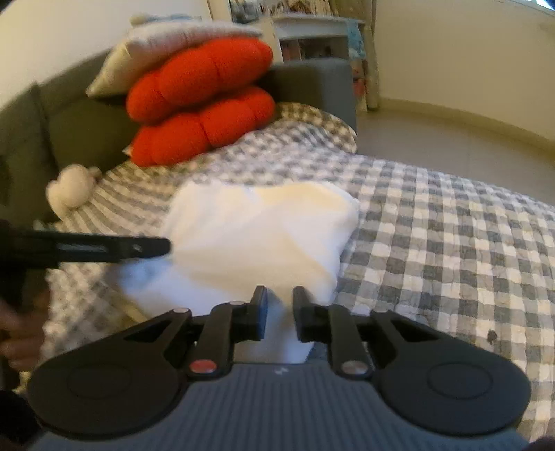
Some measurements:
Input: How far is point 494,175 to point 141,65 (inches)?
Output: The distance is about 59.9 in.
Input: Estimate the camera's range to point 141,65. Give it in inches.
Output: The depth is 16.3 in.
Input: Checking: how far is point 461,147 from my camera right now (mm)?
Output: Point 461,147 sits about 1215 mm away.
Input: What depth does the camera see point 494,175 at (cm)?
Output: Estimated at 96.6 cm.
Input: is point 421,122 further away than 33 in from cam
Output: yes
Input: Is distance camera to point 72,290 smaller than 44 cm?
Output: yes
